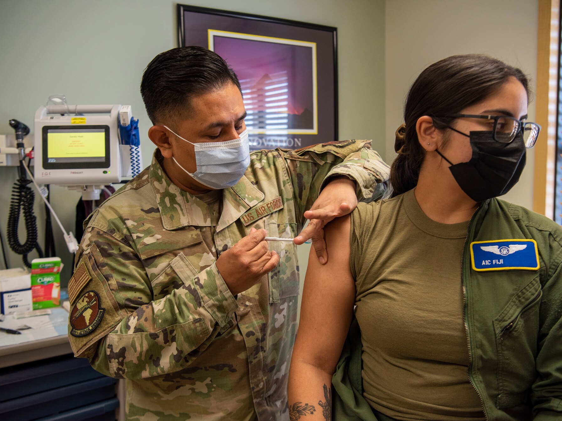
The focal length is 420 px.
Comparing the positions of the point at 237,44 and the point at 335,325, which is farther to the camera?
the point at 237,44

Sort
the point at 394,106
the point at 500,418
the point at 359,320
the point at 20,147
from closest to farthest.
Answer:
the point at 500,418 → the point at 359,320 → the point at 20,147 → the point at 394,106

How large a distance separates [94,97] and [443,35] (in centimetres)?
215

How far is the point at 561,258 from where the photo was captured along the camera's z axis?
0.98 meters

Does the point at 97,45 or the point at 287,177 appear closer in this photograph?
the point at 287,177

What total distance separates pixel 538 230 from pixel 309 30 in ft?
7.44

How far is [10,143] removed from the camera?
2112 millimetres

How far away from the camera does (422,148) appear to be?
1171mm

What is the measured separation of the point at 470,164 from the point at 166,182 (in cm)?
85

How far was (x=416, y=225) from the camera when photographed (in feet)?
3.69

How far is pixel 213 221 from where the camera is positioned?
1.32 m

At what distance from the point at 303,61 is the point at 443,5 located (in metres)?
0.95

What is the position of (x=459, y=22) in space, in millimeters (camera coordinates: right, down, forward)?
(1095, -1154, 2590)

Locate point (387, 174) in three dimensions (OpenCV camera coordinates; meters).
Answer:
(0.35, -0.12, 1.40)

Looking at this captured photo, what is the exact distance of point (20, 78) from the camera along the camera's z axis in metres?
2.14

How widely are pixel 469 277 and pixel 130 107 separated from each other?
1766 millimetres

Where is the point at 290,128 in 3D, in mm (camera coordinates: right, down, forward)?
(67, -551, 2849)

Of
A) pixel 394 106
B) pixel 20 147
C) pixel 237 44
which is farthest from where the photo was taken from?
pixel 394 106

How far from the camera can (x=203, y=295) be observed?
3.43ft

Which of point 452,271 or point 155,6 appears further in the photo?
point 155,6

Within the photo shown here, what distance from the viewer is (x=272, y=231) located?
1361mm

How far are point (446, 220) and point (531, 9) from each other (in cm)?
178

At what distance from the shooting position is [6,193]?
84.6 inches
